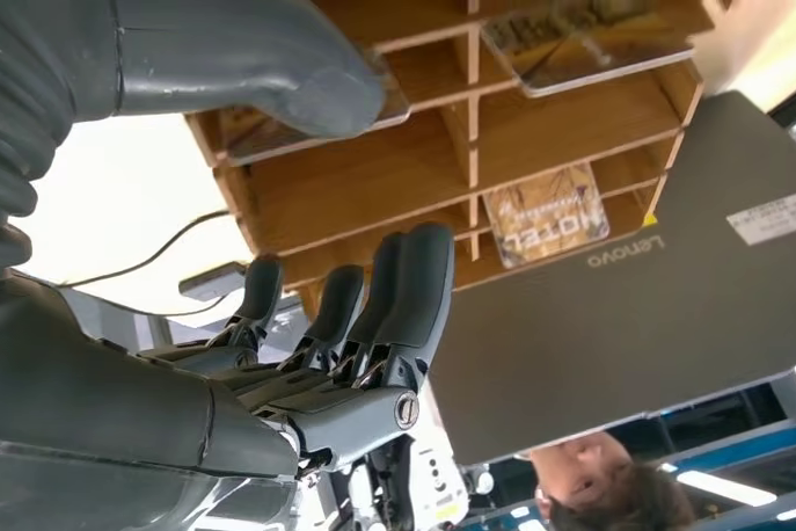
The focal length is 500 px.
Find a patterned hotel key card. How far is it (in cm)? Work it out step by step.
Location: (547, 216)
Opposite edges: (493, 233), (601, 197)
Span in pixels = √((601 − 493)² + (233 − 197)²) = 114 px
Real span ≈ 5.4 cm
Distance = focal length × real span ÷ span in pixels = 500 × 5.4 ÷ 114 = 23.7 cm
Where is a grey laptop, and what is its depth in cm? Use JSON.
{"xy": [636, 314], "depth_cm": 36.2}
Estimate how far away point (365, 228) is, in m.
0.222
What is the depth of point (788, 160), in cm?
40.2
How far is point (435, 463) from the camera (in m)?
2.019
